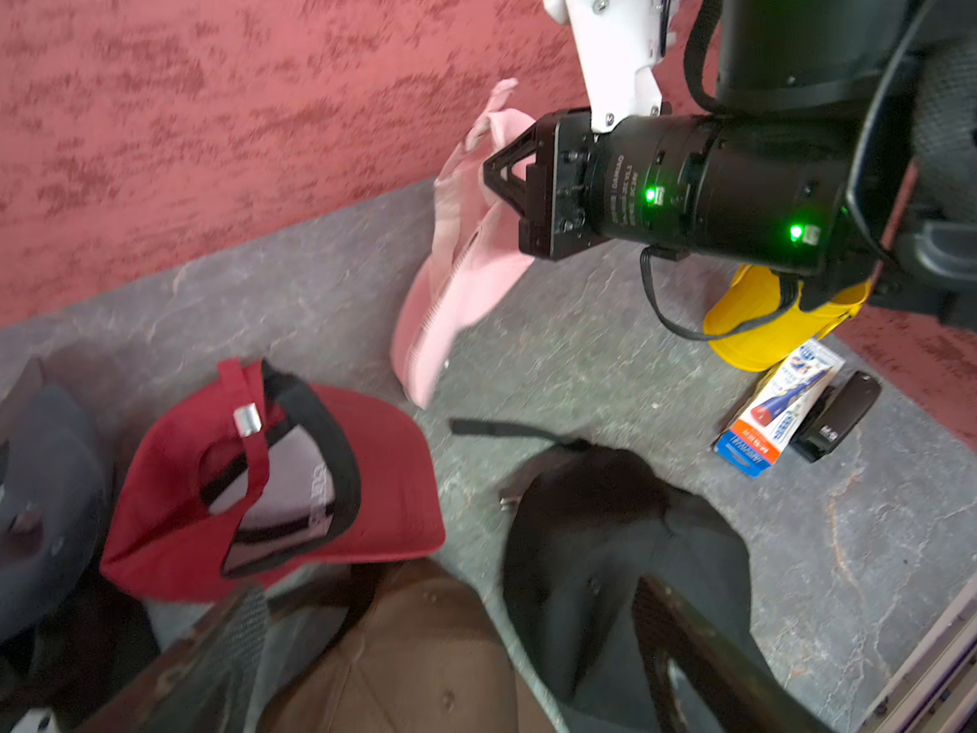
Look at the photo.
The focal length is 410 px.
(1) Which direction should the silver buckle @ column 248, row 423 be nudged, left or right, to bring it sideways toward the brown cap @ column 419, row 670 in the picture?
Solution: right
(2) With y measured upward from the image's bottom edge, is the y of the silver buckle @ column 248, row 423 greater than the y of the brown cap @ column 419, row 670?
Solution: yes
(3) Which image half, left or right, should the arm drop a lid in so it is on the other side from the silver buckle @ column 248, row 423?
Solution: right
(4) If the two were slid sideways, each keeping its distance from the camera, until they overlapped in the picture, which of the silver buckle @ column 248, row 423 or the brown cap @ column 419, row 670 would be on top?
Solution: the brown cap
